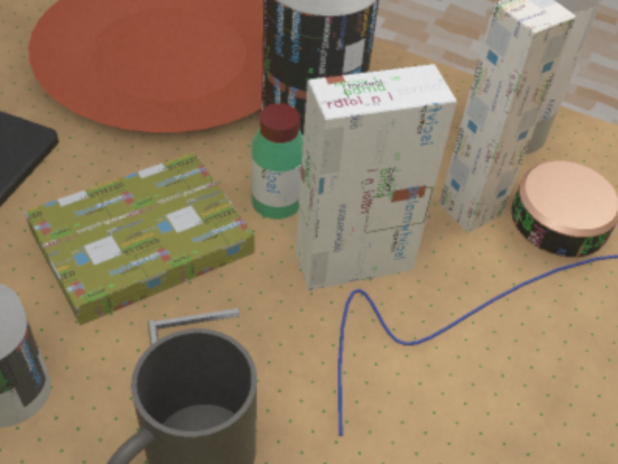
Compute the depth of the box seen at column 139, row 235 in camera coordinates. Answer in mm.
597

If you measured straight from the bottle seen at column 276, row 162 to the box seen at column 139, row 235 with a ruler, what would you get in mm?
117

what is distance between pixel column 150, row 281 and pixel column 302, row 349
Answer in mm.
121

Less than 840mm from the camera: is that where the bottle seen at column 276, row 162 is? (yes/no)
Yes.

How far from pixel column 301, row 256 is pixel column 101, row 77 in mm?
283

